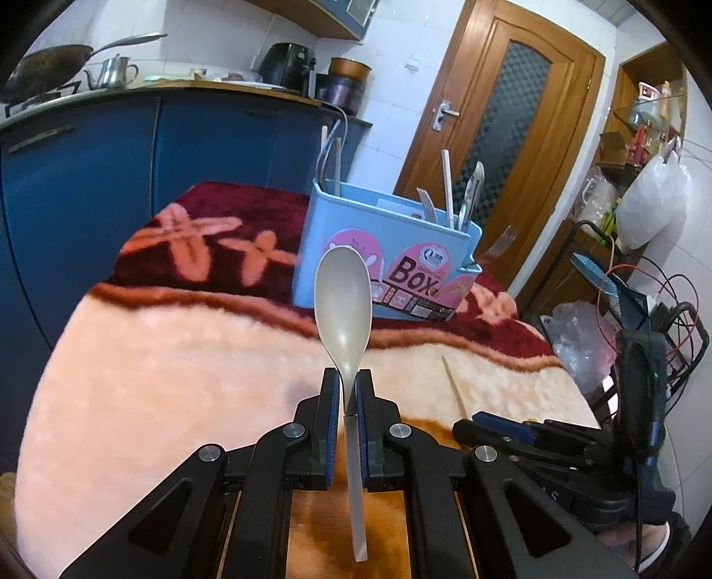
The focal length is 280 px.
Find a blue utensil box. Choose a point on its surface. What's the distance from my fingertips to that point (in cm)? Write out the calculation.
Where the fingertips would meet: pixel (349, 376), depth ≈ 13.1 cm
Blue utensil box: pixel (421, 268), depth ≈ 24.6 cm
Ahead = object depth - fingertip depth = 24.6 - 13.1 = 11.5 cm
Right of the fingertips ≈ 6.6 cm
Down from the fingertips ≈ -6.8 cm
Straight-line distance = √(ahead² + right² + down²) = √(11.5² + 6.6² + (-6.8)²) = 14.9 cm
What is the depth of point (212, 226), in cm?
31.2
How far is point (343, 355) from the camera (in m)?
0.125
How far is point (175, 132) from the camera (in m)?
0.448
